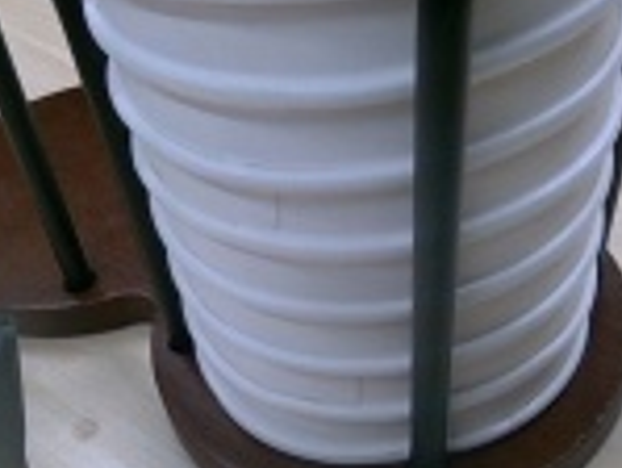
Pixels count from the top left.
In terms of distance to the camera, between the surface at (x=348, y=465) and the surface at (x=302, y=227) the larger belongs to the surface at (x=348, y=465).
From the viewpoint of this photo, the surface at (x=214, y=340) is 6.8 in away.
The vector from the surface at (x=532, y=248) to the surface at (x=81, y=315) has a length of 4.8 in.
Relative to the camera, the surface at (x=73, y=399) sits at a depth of 8.4 in.
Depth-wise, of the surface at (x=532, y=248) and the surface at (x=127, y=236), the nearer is the surface at (x=532, y=248).
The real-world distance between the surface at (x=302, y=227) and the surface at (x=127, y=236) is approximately 4.4 in.
